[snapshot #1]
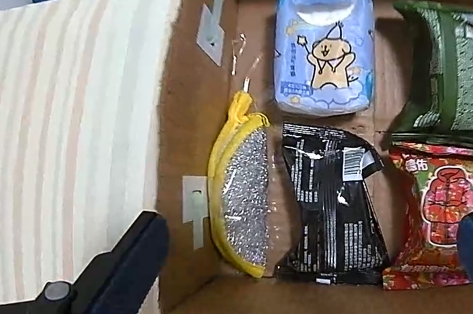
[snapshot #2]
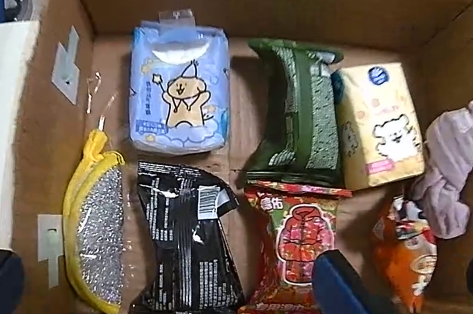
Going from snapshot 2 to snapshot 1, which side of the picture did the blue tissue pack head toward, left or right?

right

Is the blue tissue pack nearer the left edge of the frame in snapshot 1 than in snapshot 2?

no

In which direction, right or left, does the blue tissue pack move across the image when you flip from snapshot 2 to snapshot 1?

right

